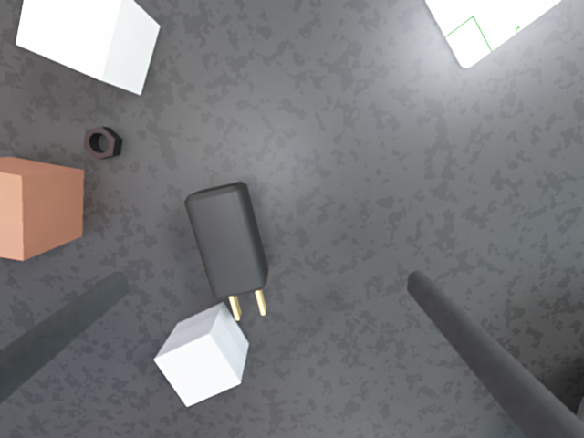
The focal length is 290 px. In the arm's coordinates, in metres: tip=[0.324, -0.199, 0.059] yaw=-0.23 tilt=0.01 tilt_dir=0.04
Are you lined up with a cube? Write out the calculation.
Cube: pixel (38, 206)
Where the gripper would land: (272, 252)
Gap right in the image ≈ -0.091 m
Gap up in the image ≈ 0.029 m
Image right, in the arm's axes = (cos(yaw), sin(yaw)) = (cos(-0.23), sin(-0.23)) = (0.974, -0.228)
Image up, in the arm's axes = (-sin(yaw), cos(yaw)) = (0.228, 0.974)
Move = gap right · image right + gap up · image up = -0.091 · (0.974, -0.228) + 0.029 · (0.228, 0.974) = (-0.082, 0.049) m
Target = tip + move = (0.324, -0.199) + (-0.082, 0.049) = (0.242, -0.150) m
Length of the move = √((-0.082)² + 0.049²) = 0.096 m
Lined up (within 0.02 m)? 0.096 ≥ 0.02, so no
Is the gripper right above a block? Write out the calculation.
Block: pixel (203, 355)
Where the gripper would land: (272, 252)
Gap right in the image ≈ -0.029 m
Gap up in the image ≈ -0.038 m
Image right, in the arm's axes = (cos(yaw), sin(yaw)) = (cos(-0.23), sin(-0.23)) = (0.974, -0.228)
Image up, in the arm's axes = (-sin(yaw), cos(yaw)) = (0.228, 0.974)
Move = gap right · image right + gap up · image up = -0.029 · (0.974, -0.228) + (-0.038) · (0.228, 0.974) = (-0.037, -0.030) m
Target = tip + move = (0.324, -0.199) + (-0.037, -0.030) = (0.287, -0.229) m
Length of the move = √((-0.037)² + (-0.030)²) = 0.048 m
Lined up (within 0.02 m)? 0.048 ≥ 0.02, so no
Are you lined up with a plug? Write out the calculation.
Plug: pixel (229, 242)
Where the gripper would land: (272, 252)
Gap right in the image ≈ -0.017 m
Gap up in the image ≈ 0.014 m
Image right, in the arm's axes = (cos(yaw), sin(yaw)) = (cos(-0.23), sin(-0.23)) = (0.974, -0.228)
Image up, in the arm's axes = (-sin(yaw), cos(yaw)) = (0.228, 0.974)
Move = gap right · image right + gap up · image up = -0.017 · (0.974, -0.228) + 0.014 · (0.228, 0.974) = (-0.013, 0.018) m
Target = tip + move = (0.324, -0.199) + (-0.013, 0.018) = (0.311, -0.181) m
Length of the move = √((-0.013)² + 0.018²) = 0.022 m
Lined up (within 0.02 m)? 0.022 ≥ 0.02, so no
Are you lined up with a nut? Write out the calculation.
Nut: pixel (95, 146)
Where the gripper would land: (272, 252)
Gap right in the image ≈ -0.079 m
Gap up in the image ≈ 0.053 m
Image right, in the arm's axes = (cos(yaw), sin(yaw)) = (cos(-0.23), sin(-0.23)) = (0.974, -0.228)
Image up, in the arm's axes = (-sin(yaw), cos(yaw)) = (0.228, 0.974)
Move = gap right · image right + gap up · image up = -0.079 · (0.974, -0.228) + 0.053 · (0.228, 0.974) = (-0.065, 0.070) m
Target = tip + move = (0.324, -0.199) + (-0.065, 0.070) = (0.259, -0.129) m
Length of the move = √((-0.065)² + 0.070²) = 0.096 m
Lined up (within 0.02 m)? 0.096 ≥ 0.02, so no
